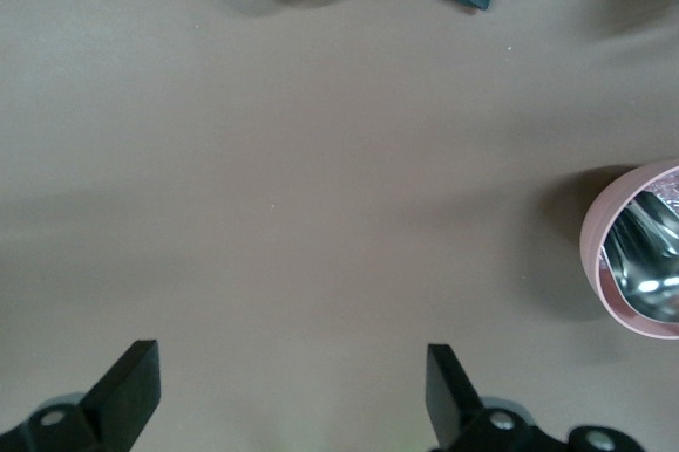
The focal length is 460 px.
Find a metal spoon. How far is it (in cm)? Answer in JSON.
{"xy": [650, 246], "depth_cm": 48.0}
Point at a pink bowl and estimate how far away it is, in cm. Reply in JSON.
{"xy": [617, 196], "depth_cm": 46.4}
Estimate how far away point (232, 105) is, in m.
0.496
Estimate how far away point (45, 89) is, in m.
0.489
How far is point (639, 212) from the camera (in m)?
0.476
